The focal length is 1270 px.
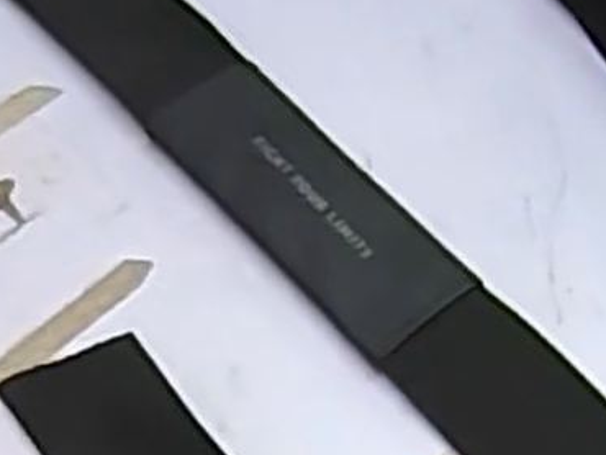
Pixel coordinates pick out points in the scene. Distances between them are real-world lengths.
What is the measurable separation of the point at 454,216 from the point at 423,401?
0.191ft

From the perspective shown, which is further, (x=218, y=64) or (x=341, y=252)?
(x=218, y=64)

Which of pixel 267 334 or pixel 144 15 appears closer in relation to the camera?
pixel 267 334

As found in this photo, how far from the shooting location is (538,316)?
1.138 ft

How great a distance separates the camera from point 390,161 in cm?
38.0

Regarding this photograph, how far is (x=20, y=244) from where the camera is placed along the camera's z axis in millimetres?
378

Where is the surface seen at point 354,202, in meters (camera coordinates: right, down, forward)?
(0.015, -0.007, 0.369)

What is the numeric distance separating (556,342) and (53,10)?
0.197 metres

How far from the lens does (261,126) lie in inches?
15.06

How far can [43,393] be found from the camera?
0.351 metres

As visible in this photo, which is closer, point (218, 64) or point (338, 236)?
point (338, 236)

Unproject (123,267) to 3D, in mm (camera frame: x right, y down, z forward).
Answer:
(-51, 12, 371)

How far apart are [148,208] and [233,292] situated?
41mm

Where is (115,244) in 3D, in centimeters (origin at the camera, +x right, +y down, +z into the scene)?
(-5.4, 0.5, 37.5)

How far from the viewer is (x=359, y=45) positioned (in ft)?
1.322

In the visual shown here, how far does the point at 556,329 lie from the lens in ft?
1.138

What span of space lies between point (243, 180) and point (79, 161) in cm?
5.3

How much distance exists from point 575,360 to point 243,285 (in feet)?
0.311

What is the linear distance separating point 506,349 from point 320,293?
0.054 meters

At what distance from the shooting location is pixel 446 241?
36.2cm

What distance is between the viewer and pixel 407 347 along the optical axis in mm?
340
